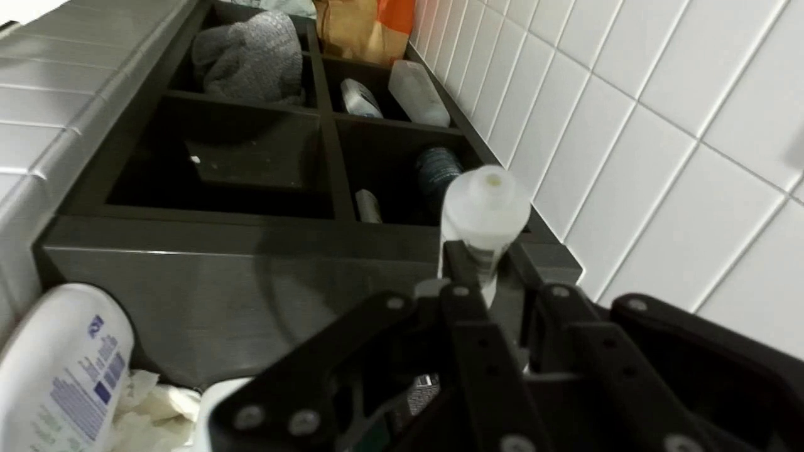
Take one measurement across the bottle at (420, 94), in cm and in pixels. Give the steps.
Actual size ≈ 6.3 cm
Endpoints: (400, 105), (434, 87)
Size in the image = √((434 − 400)² + (105 − 87)²) = 38 px
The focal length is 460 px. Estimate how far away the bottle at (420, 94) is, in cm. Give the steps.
Depth = focal length × actual size ÷ size in the image = 460 × 6.3 ÷ 38 = 76.3 cm
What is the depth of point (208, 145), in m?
0.600
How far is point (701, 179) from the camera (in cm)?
33.1
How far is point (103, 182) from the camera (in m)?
0.391
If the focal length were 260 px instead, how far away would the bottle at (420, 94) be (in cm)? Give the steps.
Depth = focal length × actual size ÷ size in the image = 260 × 6.3 ÷ 38 = 43.1 cm
